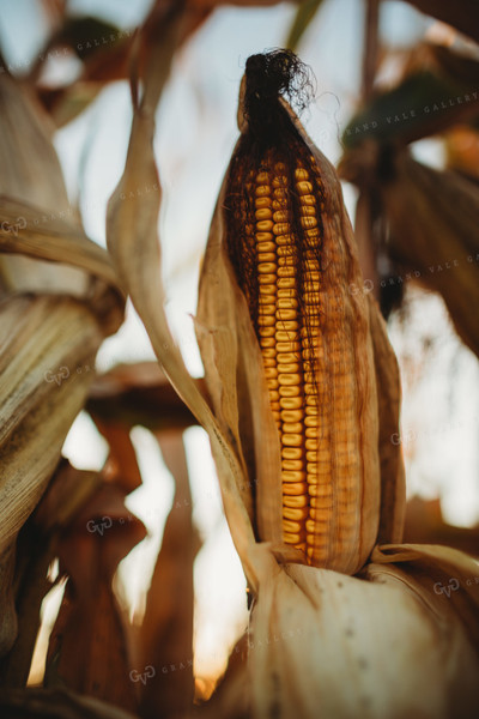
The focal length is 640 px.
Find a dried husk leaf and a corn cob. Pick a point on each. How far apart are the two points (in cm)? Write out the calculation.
Dried husk leaf: pixel (150, 294), depth ≈ 28.6 cm
Corn cob: pixel (303, 340), depth ≈ 24.8 cm
Offset in the image plane ≈ 6.9 cm
Depth offset = 28.6 − 24.8 = 3.8 cm
Total distance = √(offset in the image plane² + depth offset²) = √(6.9² + 3.8²) = 7.9 cm
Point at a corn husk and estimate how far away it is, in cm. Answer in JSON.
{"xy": [250, 380], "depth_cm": 25.9}
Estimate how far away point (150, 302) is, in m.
0.283
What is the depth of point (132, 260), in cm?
29.8
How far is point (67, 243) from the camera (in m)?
0.326
